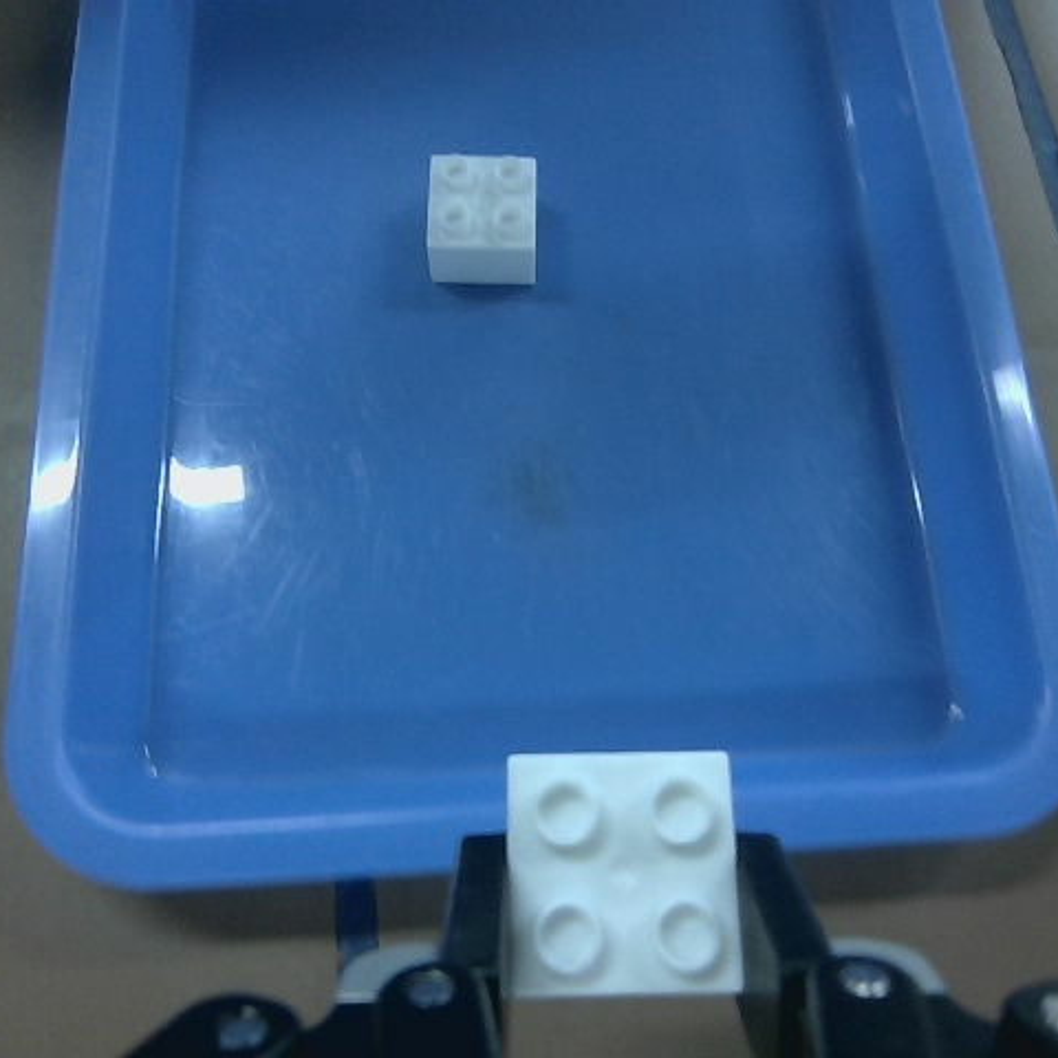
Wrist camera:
Suppose someone insists the held white block at x=624, y=871 is not closer to the camera than the loose white block at x=483, y=219. Are they wrong or right?
Answer:
wrong
Suppose the image is rotated 180 degrees. Which of the loose white block at x=483, y=219 or the held white block at x=624, y=871 would end up nearer the top edge?
Answer:
the held white block
If a depth cutoff kept only the closer of the loose white block at x=483, y=219 and the held white block at x=624, y=871, would the loose white block at x=483, y=219 be cut out?
Answer:
yes
